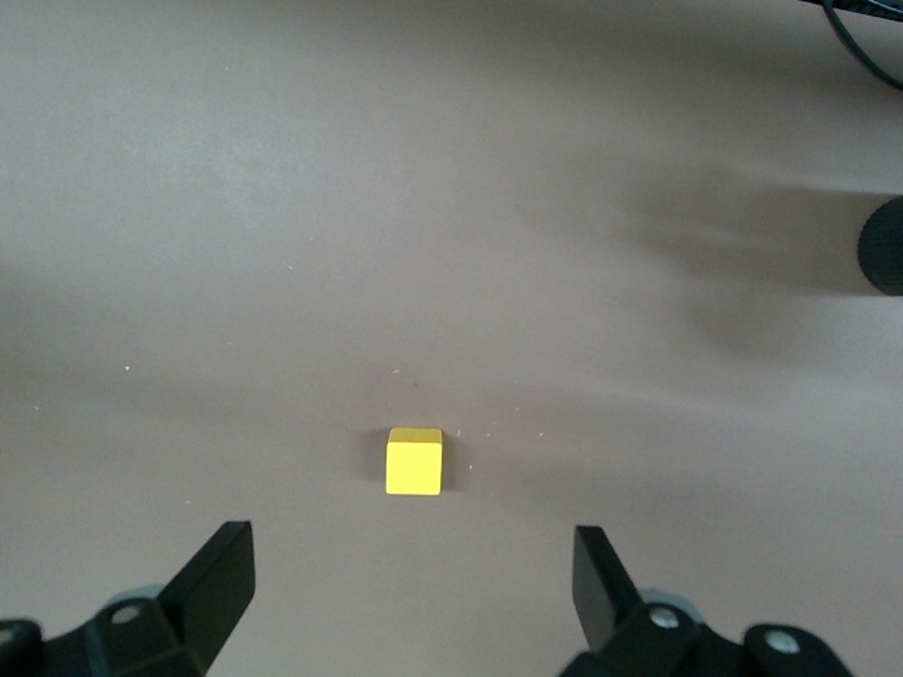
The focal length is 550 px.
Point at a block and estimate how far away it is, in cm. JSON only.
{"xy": [414, 461], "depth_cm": 48.8}
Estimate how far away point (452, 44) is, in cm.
49.7
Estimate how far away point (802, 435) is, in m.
0.54
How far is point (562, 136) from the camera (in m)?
0.51
